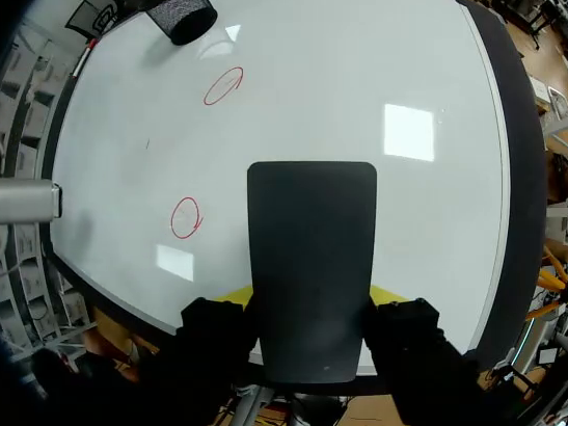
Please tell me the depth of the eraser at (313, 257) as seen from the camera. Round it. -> Roughly 8 cm
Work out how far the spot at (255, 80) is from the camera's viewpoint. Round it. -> Roughly 21 cm
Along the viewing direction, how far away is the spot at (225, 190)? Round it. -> Roughly 21 cm
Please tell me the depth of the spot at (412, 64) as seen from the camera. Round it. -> Roughly 17 cm
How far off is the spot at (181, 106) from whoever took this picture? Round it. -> Roughly 22 cm
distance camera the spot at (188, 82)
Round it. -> Roughly 22 cm
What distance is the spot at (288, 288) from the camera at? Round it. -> Roughly 9 cm
